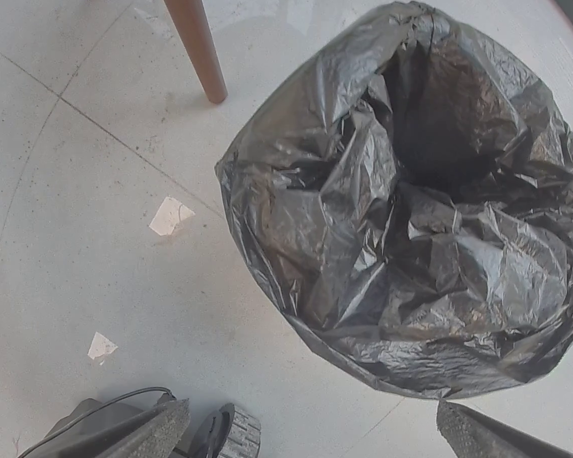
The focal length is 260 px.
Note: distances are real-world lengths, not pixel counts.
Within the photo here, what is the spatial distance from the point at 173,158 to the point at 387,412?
568 mm

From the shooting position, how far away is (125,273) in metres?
0.353

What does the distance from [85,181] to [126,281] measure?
16.3 cm

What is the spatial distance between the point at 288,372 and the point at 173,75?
0.484 m

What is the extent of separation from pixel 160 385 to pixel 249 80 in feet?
1.594

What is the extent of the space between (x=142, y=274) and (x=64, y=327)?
0.188m

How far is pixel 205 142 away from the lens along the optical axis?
354 millimetres

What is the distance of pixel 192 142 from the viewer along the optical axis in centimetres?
35.3

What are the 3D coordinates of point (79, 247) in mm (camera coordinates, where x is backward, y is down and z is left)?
(-344, 15, 317)

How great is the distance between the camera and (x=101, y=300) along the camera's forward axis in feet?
1.146

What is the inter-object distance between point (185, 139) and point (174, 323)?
0.266m

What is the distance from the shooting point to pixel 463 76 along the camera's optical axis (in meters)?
0.141

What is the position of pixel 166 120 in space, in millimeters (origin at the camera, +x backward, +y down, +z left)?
(-349, -156, 167)

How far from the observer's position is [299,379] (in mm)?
381

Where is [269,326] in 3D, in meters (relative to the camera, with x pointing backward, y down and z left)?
(-0.374, 0.146, 0.027)

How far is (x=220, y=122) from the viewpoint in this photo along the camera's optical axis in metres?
0.353

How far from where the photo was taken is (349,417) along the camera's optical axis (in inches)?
15.32

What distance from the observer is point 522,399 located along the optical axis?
43.1cm
